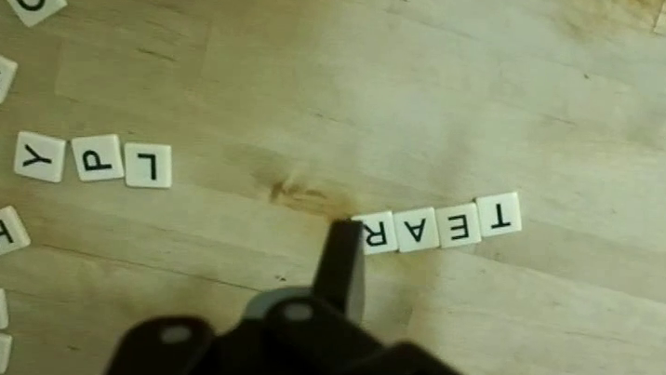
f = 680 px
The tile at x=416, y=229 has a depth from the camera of 30.4 cm.
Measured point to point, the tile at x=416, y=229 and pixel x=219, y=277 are 9.2 cm apart.
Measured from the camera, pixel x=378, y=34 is 28.4 cm away.
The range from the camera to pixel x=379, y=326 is 32.2 cm.
